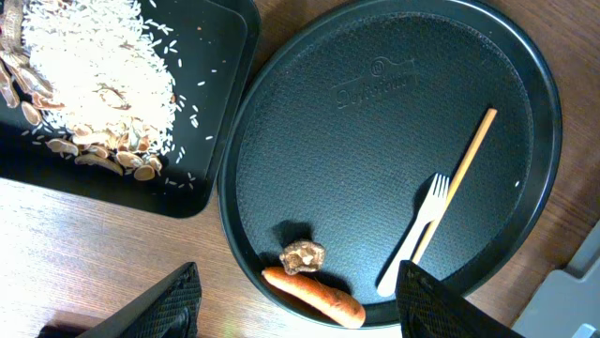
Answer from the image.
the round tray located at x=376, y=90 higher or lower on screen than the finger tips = higher
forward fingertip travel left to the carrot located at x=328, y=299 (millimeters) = 165
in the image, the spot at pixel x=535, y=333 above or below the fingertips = below
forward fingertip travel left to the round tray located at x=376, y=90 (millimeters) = 224
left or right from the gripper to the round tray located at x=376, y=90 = right
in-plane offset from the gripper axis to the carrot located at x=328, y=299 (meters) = 0.03 right; 0.20 down
